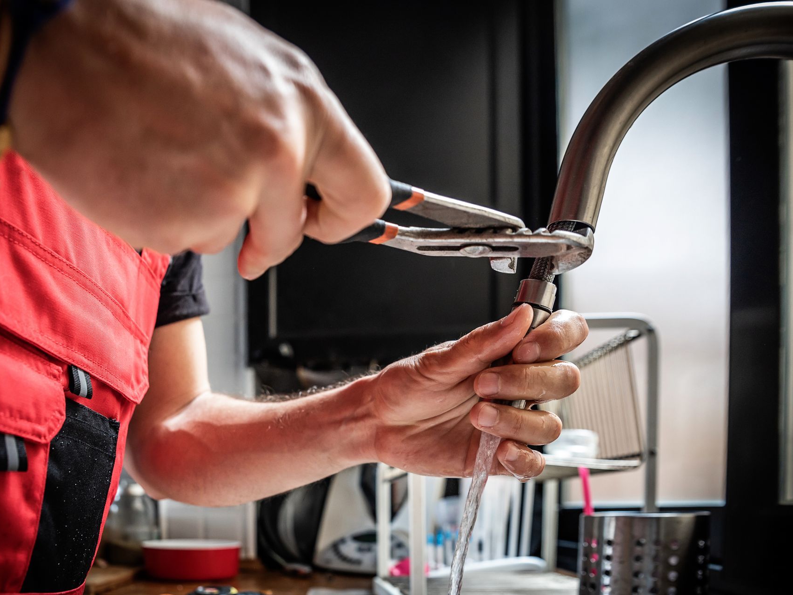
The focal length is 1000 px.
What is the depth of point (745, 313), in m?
1.081
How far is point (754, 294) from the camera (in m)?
1.076
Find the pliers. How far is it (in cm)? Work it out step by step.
Position in the image: (469, 233)
Opposite edges: (308, 196), (589, 252)
Size in the image = sqrt((589 - 308)**2 + (252 - 196)**2) = 287 px
True size ~ 16.9 cm
Depth = focal length * true size / size in the image = 1000 * 16.9 / 287 = 58.9 cm
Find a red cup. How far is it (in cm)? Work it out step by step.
Position in the image: (191, 558)
Opposite edges: (145, 558), (237, 559)
Size in the image = sqrt((237 - 145)**2 + (559 - 558)**2) = 92 px
True size ~ 12.7 cm
Depth = focal length * true size / size in the image = 1000 * 12.7 / 92 = 138.0 cm
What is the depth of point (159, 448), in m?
0.884
